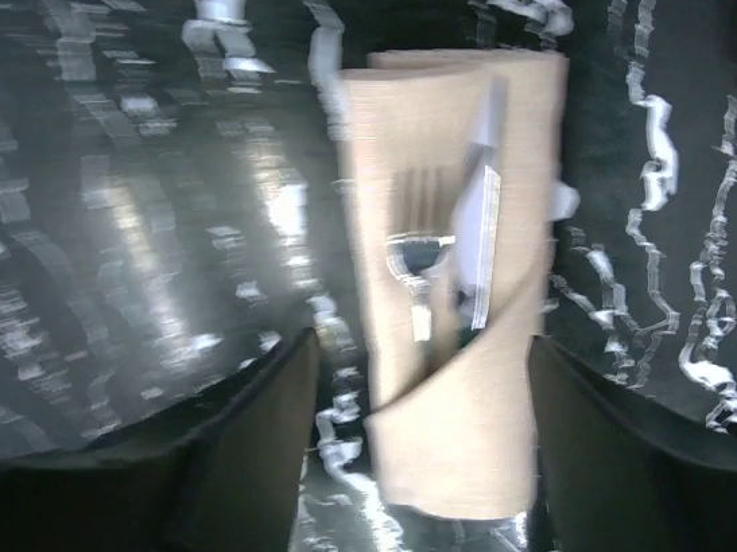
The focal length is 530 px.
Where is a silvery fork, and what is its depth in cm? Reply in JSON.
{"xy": [423, 205], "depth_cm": 24.2}
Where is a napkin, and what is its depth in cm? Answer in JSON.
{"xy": [453, 434], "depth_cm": 28.6}
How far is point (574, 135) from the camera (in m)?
0.240
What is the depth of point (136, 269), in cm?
28.7
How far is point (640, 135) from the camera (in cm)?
23.8
